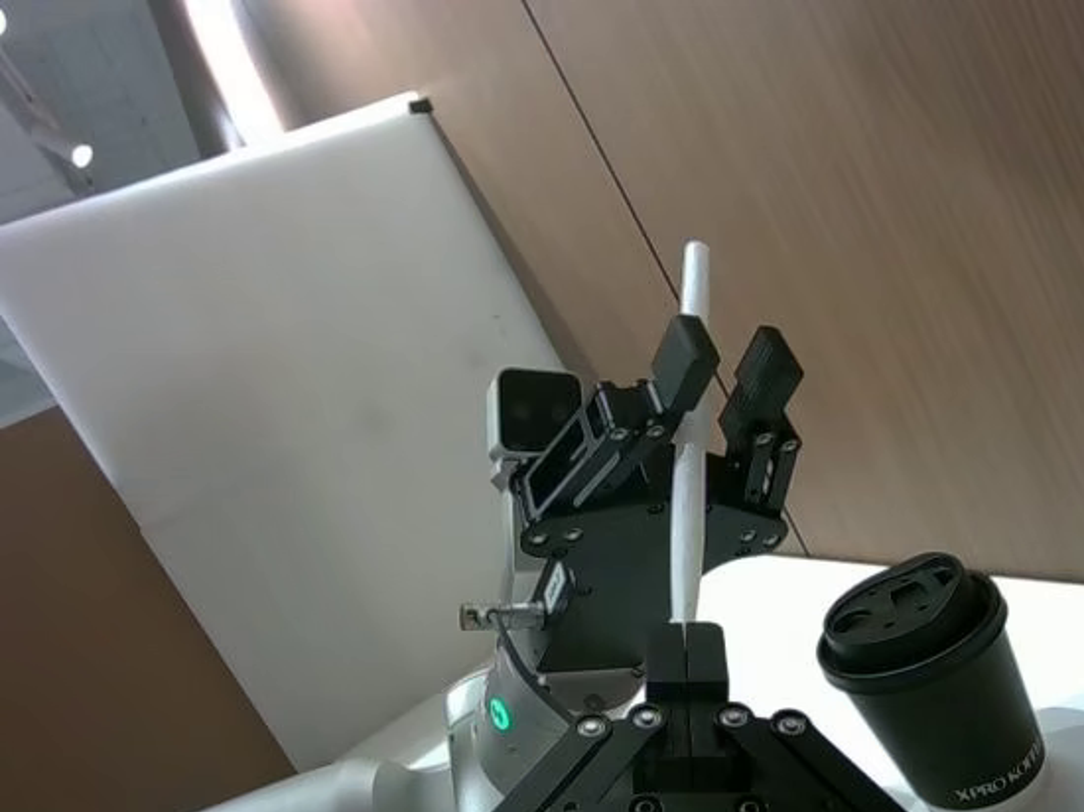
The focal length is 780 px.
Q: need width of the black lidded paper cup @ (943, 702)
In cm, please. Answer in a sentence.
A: Measured across, the black lidded paper cup @ (943, 702) comes to 7.2 cm.
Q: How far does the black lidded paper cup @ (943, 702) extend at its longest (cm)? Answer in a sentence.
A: Measured along its longest side, the black lidded paper cup @ (943, 702) is about 11.5 cm.
